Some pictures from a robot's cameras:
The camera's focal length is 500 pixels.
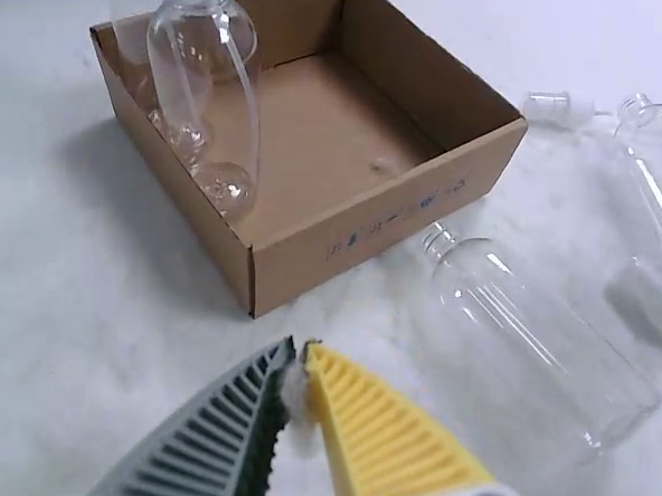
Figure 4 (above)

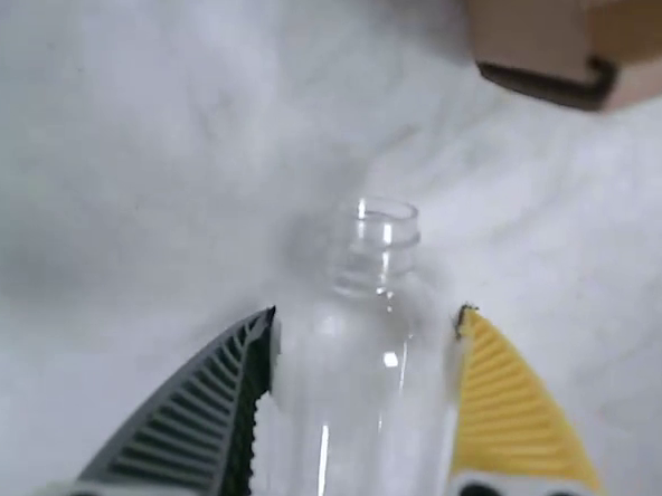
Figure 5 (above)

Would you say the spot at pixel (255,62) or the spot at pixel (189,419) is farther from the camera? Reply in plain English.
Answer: The spot at pixel (255,62) is farther.
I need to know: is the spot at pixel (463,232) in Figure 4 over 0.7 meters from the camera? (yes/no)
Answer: no
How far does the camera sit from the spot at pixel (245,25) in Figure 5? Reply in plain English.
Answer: Approximately 0.112 meters.
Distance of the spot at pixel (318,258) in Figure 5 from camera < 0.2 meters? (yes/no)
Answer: yes
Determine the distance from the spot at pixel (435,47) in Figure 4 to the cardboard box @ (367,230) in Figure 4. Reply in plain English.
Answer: About 0.125 meters apart.
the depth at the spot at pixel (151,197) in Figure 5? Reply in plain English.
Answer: The spot at pixel (151,197) in Figure 5 sits about 0.125 meters away.
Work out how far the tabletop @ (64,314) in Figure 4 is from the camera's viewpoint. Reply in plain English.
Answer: Roughly 0.219 meters.
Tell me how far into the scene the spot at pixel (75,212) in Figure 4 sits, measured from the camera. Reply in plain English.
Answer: 0.250 meters.
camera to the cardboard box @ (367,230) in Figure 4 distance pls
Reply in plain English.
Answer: Maybe 0.229 meters.
